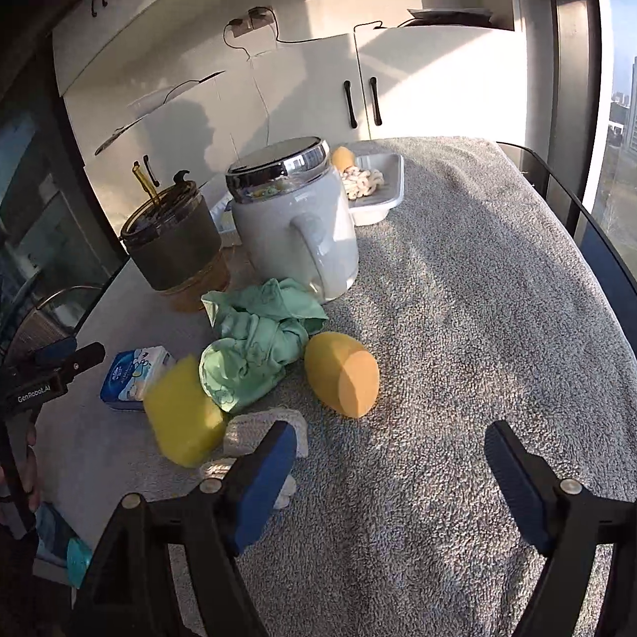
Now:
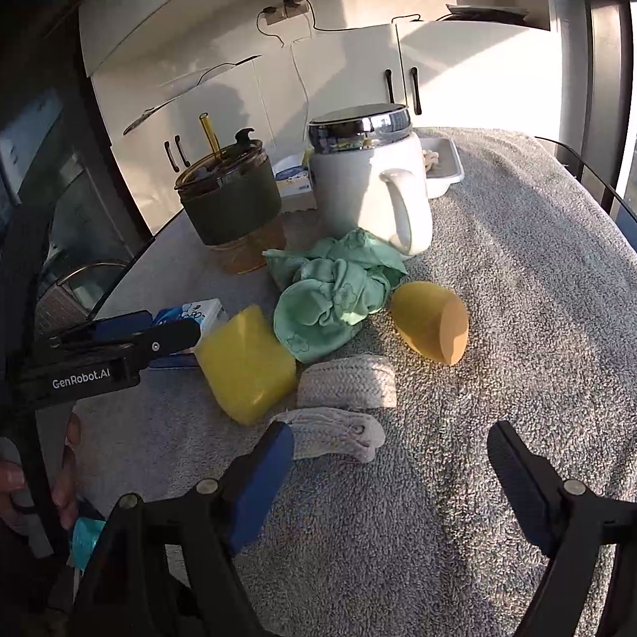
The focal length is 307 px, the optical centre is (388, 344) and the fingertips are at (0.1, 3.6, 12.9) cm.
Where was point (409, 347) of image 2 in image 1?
[320, 399]
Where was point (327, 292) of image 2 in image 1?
[241, 350]
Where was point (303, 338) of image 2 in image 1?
[228, 390]
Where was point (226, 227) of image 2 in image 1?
[169, 273]
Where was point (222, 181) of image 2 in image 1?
[161, 230]
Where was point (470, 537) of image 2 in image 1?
[372, 581]
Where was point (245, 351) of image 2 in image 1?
[180, 403]
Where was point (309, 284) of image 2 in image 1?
[225, 342]
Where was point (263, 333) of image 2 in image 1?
[194, 386]
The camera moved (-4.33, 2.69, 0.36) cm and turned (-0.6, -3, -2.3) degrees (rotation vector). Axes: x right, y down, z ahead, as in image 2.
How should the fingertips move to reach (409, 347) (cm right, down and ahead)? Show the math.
Same point in image 1: (320, 399)
Lens distortion: small
Corrected for the turn = (320, 399) rotated by (0.6, 3, 2.3) degrees = (335, 393)
Shift in x = 335 - 409 = -74 px
Pixels from centre = 335 - 388 = -53 px
Depth = (focal length * move right - pixels from centre * move ahead) / shift = (307 * (-4.33) - (-53) * 0.36) / (-74) = (-1329.31 - (-19.08)) / (-74) = -1310.23 / (-74) = 17.7 cm
Right of the camera = (x - centre x) * depth / focal length = (409 - 388) * 17.7 / 307 = 1.2 cm
Down from the camera = (y - centre y) * depth / focal length = (347 - 344) * 17.7 / 307 = 0.2 cm
Offset = (right, down, depth) - fingertips = (1.2, 0.2, 17.7) - (0.1, 3.6, 12.9) = (1.1, -3.4, 4.8) cm
Is that point where the fingertips would close? no
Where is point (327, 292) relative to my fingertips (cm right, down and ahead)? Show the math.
Same point in image 1: (241, 350)
Lens distortion: too large to triangulate
Depth: about 16.5 cm
Right of the camera = (x - centre x) * depth / focal length = (327 - 388) * 16.5 / 307 = -3.3 cm
Down from the camera = (y - centre y) * depth / focal length = (292 - 344) * 16.5 / 307 = -2.8 cm
Offset = (right, down, depth) - fingertips = (-3.3, -2.8, 16.5) - (0.1, 3.6, 12.9) = (-3.4, -6.4, 3.6) cm
Is that point where the fingertips would close? no
